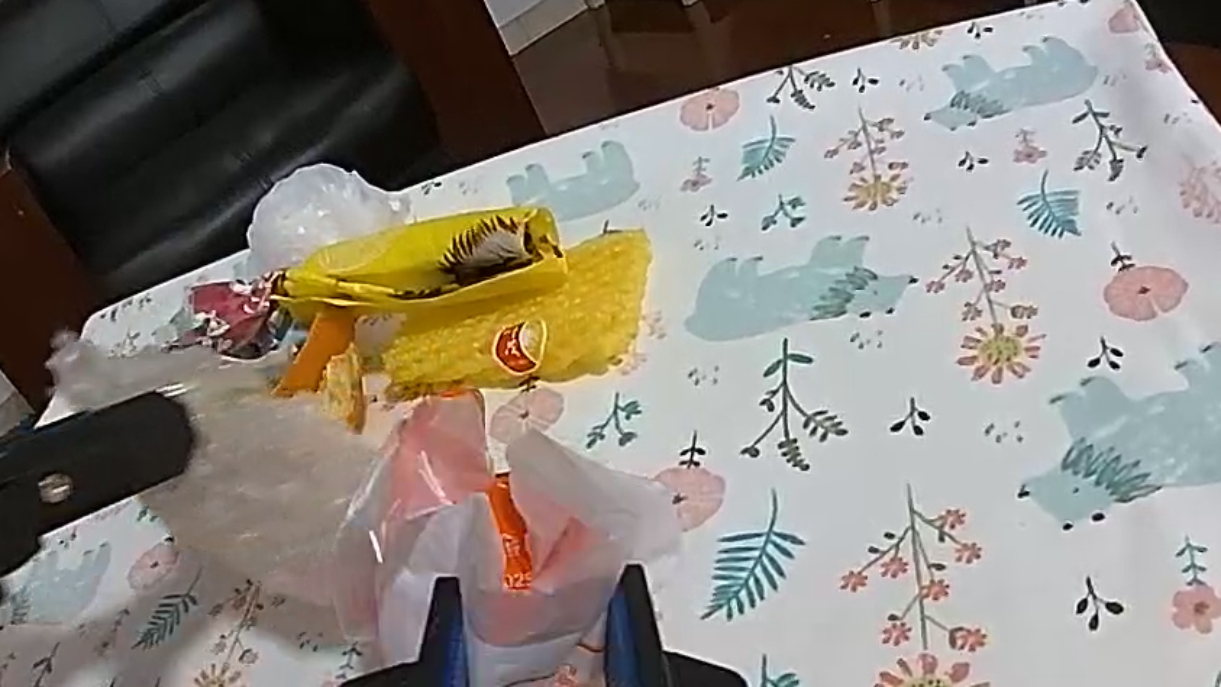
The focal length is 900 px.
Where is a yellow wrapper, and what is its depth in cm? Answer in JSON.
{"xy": [568, 334], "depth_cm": 25.3}
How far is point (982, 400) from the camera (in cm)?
18.7
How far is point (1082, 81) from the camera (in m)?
0.250
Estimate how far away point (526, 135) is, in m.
1.415
